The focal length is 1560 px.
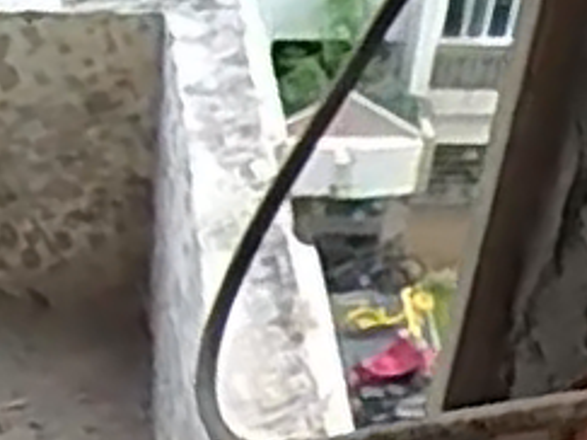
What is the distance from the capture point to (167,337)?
1.814 meters

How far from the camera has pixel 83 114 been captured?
2014mm

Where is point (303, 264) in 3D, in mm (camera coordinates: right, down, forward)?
(10, 46, 1599)

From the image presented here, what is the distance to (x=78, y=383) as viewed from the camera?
6.847 ft

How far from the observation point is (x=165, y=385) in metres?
1.824

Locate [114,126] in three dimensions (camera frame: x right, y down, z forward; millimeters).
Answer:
(-235, -122, 2043)

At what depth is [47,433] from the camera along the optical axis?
205.3cm

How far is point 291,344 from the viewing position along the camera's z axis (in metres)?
1.470

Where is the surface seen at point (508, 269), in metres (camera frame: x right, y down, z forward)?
(0.083, 0.019, 0.600)

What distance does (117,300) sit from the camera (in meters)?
2.113

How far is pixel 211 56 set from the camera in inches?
74.73

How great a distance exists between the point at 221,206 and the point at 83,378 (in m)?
0.538

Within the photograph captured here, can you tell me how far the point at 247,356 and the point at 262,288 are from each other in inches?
4.75

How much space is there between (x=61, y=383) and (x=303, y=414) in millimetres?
760

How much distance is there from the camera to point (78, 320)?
2137 millimetres
